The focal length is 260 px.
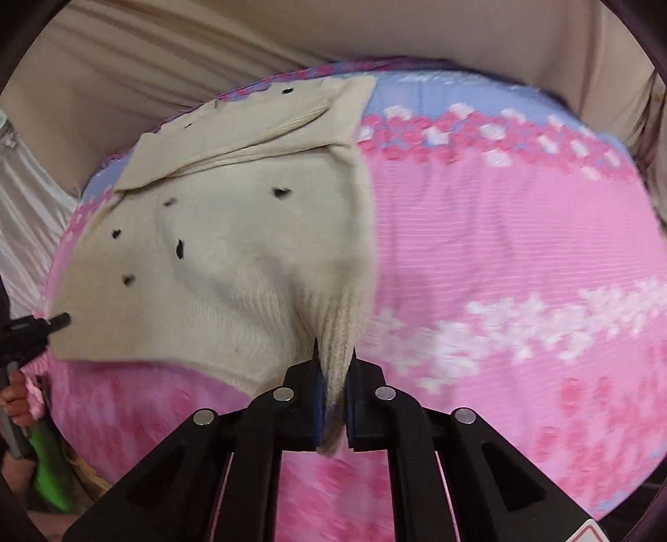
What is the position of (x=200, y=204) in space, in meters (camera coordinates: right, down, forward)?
(-0.176, -0.102, 0.298)

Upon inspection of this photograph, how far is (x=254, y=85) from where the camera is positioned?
0.449 metres

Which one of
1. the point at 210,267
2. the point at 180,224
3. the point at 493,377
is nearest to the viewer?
the point at 493,377

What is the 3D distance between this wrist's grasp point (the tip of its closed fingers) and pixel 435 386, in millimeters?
116

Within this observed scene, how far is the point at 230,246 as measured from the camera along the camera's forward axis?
25.3 cm

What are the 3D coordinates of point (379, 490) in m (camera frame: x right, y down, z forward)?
(0.038, 0.179, 0.166)

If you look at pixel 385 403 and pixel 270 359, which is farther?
pixel 270 359

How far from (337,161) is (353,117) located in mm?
94

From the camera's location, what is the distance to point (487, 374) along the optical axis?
18.5 centimetres

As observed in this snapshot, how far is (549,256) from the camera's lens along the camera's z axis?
206mm

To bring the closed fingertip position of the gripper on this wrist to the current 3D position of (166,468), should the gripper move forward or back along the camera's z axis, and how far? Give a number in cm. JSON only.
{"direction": "back", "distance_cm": 8.5}

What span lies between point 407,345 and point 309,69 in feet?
1.850

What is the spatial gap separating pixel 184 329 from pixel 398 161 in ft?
1.029

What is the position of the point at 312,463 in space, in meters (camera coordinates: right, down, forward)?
(-0.019, 0.159, 0.185)

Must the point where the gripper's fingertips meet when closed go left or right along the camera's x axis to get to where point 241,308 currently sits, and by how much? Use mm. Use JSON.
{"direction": "left", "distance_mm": 86}

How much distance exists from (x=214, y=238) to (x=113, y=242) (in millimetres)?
254

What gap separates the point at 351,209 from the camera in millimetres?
248

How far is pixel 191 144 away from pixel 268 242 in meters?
0.304

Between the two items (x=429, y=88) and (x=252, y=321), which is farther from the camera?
(x=429, y=88)

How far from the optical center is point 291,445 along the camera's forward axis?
0.065 meters

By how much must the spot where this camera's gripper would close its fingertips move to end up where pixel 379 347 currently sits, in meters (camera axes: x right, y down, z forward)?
(0.037, 0.020, 0.085)

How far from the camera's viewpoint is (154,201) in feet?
1.100

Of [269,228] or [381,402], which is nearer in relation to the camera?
[381,402]

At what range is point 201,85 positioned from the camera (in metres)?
0.421

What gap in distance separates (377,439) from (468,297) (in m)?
0.185

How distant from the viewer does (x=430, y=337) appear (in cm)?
20.8

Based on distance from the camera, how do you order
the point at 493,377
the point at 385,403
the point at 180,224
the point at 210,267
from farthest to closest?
1. the point at 180,224
2. the point at 210,267
3. the point at 493,377
4. the point at 385,403
